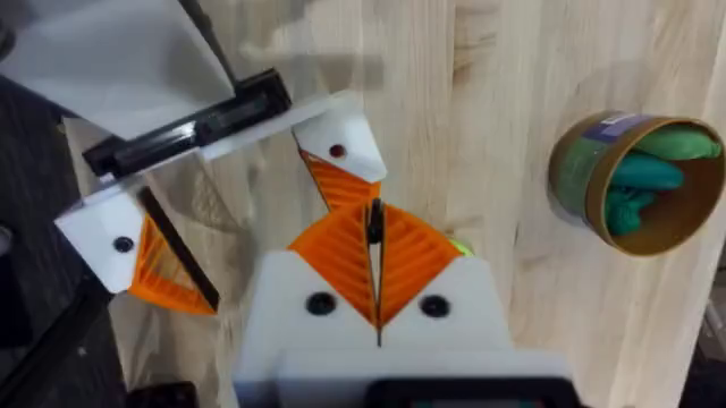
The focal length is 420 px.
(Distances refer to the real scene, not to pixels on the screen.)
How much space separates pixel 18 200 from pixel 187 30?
55.19 inches

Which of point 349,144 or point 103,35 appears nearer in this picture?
point 103,35

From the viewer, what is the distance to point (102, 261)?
0.754 feet

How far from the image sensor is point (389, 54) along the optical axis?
1.309 feet

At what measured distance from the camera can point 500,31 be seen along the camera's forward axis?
414 mm

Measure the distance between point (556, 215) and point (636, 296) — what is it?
7.57 inches

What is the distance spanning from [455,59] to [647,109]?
0.245 m

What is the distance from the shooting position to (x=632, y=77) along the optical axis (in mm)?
460

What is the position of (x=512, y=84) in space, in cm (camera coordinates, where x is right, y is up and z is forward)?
(15.1, 11.9, 43.3)

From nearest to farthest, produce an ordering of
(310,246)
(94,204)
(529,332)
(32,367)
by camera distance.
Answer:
(310,246)
(94,204)
(32,367)
(529,332)

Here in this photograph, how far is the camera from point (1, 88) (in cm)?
110.1

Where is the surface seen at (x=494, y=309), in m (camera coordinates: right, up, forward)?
(0.042, -0.037, 0.137)

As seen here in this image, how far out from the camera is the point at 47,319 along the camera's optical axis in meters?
1.315

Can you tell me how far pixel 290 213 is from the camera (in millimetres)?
428

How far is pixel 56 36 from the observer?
12.0 cm

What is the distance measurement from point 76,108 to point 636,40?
0.514 metres

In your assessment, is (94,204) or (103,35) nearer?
(103,35)

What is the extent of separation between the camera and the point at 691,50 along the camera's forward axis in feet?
1.526

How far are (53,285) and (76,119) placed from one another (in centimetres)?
121.9

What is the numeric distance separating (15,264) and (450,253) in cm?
154.8

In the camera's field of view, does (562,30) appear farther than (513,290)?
No

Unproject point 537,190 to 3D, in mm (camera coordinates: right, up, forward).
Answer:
(195, 8, 478)

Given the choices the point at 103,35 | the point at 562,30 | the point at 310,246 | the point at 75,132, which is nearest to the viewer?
the point at 103,35
